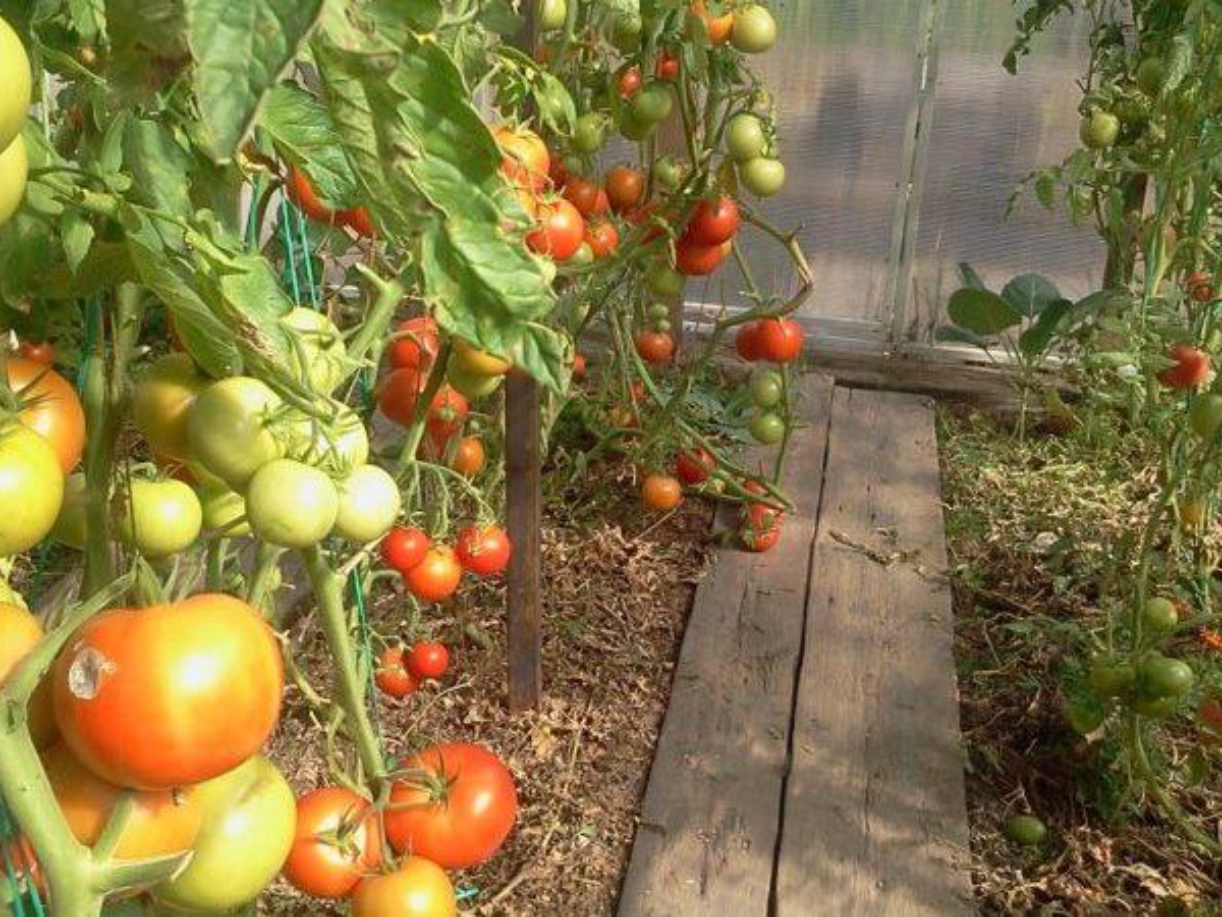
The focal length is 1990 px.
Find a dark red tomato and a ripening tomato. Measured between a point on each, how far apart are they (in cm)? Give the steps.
Dark red tomato: at (453, 805), depth ≈ 103.3 cm
Ripening tomato: at (170, 691), depth ≈ 63.6 cm
Offset in the image plane ≈ 12.5 cm
Depth offset = 103.3 - 63.6 = 39.7 cm
Distance = √(offset in the image plane² + depth offset²) = √(12.5² + 39.7²) = 41.6 cm
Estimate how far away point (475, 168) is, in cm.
53.3
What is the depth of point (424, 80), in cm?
52.7
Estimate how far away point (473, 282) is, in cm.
55.7
